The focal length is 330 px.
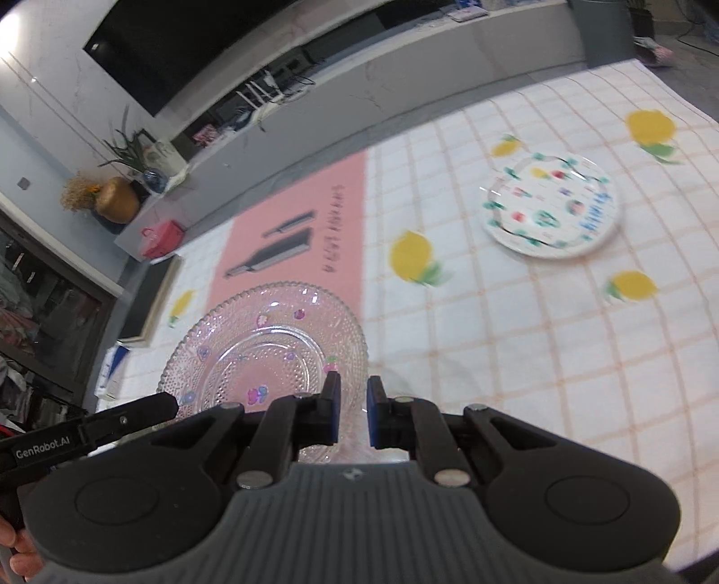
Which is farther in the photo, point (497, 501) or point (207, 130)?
point (207, 130)

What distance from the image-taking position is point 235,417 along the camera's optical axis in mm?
84

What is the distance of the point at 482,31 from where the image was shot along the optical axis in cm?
96.5

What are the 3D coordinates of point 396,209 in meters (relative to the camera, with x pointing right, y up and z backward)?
(0.052, 0.113, -0.397)

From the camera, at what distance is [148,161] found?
5.726 ft

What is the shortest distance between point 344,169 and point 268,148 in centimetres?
123.8

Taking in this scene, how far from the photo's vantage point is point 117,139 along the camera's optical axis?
1592mm

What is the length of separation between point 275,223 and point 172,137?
1.780 metres

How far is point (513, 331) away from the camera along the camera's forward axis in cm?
25.1

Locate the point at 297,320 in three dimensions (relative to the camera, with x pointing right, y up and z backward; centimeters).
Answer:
(-3.3, -1.0, -19.5)

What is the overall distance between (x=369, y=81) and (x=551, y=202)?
1291mm

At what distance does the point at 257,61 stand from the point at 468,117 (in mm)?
1466

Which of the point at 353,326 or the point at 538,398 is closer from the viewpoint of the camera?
the point at 353,326

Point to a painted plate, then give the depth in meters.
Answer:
(552, 207), 0.277 meters

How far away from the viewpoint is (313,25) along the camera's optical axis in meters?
1.188

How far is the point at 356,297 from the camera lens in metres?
0.359

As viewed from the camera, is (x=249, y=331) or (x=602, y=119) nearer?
(x=249, y=331)

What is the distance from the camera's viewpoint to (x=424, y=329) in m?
0.298
